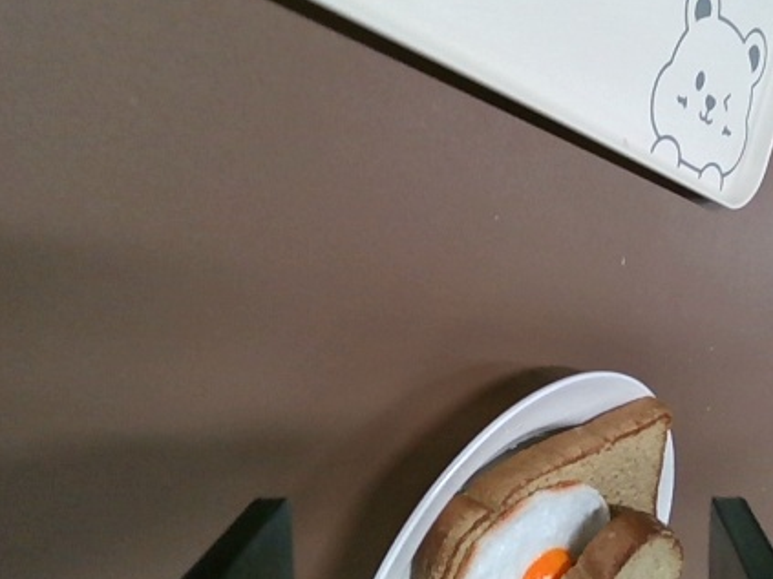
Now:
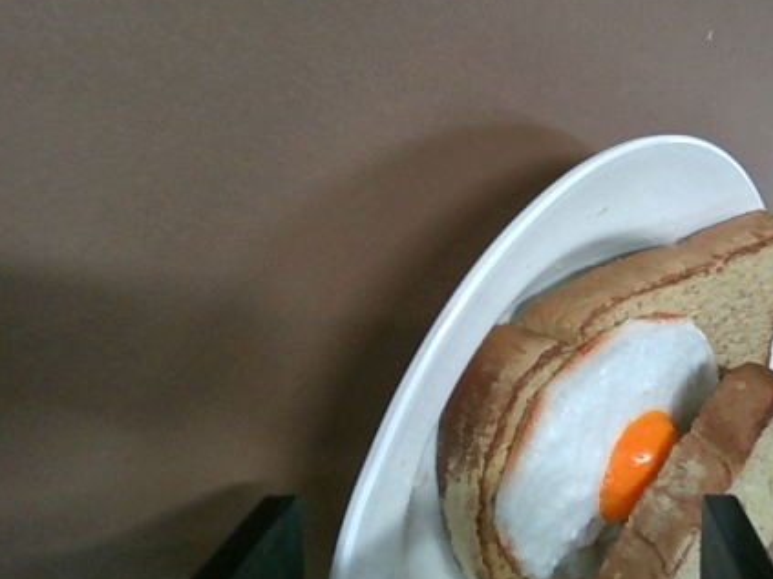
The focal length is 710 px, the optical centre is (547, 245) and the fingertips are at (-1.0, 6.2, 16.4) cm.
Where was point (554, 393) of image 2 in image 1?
[483, 544]
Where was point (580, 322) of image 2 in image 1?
[503, 496]
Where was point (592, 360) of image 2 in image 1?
[510, 521]
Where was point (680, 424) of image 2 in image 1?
[574, 555]
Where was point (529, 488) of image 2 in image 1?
out of view
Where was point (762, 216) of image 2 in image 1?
[647, 403]
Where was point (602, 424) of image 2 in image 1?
[515, 561]
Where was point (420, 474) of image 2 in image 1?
out of view
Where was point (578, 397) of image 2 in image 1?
[499, 545]
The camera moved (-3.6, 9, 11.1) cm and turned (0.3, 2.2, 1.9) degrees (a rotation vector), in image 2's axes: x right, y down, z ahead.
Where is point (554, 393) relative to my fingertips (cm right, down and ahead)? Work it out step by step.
Same point in image 1: (483, 544)
Lens distortion: small
Without the rotation = (483, 544) rotated by (-0.3, -2.2, -1.9) degrees = (465, 552)
Parallax in y = 552 - 393 = 159 px
Pixels from centre = 552 - 245 = 307 px
Depth = (focal length * move down - pixels from centre * move ahead) / parallax = (710 * 9 - 307 * 11.1) / 159 = (6390 - 3407.7) / 159 = 2982.3 / 159 = 18.8 cm
Right of the camera = (x - centre x) * depth / focal length = (554 - 547) * 18.8 / 710 = 0.2 cm
Down from the camera = (y - centre y) * depth / focal length = (393 - 245) * 18.8 / 710 = 3.9 cm
Offset = (right, down, depth) - fingertips = (0.2, 3.9, 18.8) - (-1.0, 6.2, 16.4) = (1.2, -2.3, 2.4) cm
Would the fingertips close on that exact spot? no
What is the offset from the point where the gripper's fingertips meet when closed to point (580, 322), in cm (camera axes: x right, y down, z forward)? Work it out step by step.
Same point in image 1: (503, 496)
Lens distortion: small
Without the rotation = (503, 496) rotated by (-0.3, -2.2, -1.9) degrees = (484, 503)
Parallax in y = 503 - 322 = 181 px
Pixels from centre = 503 - 245 = 258 px
Depth = (focal length * move down - pixels from centre * move ahead) / parallax = (710 * 9 - 258 * 11.1) / 181 = (6390 - 2863.8) / 181 = 3526.2 / 181 = 19.5 cm
Right of the camera = (x - centre x) * depth / focal length = (580 - 547) * 19.5 / 710 = 0.9 cm
Down from the camera = (y - centre y) * depth / focal length = (322 - 245) * 19.5 / 710 = 2.1 cm
Offset = (right, down, depth) - fingertips = (0.9, 2.1, 19.5) - (-1.0, 6.2, 16.4) = (1.9, -4.1, 3.1) cm
Would the fingertips close on that exact spot? no
